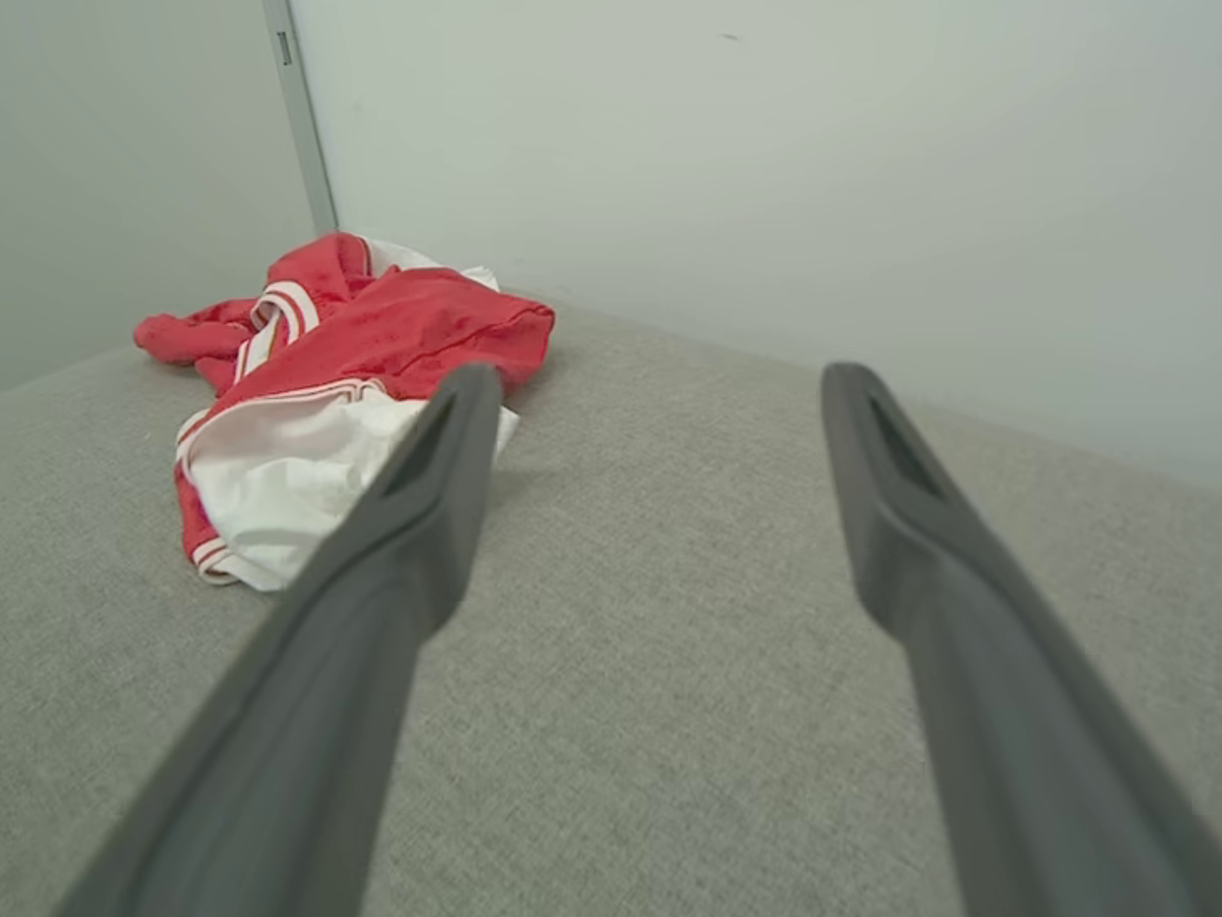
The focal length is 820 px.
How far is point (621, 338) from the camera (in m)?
0.515
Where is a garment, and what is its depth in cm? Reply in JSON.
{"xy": [341, 381], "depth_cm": 35.0}
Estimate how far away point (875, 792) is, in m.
0.216
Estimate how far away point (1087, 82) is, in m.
0.480
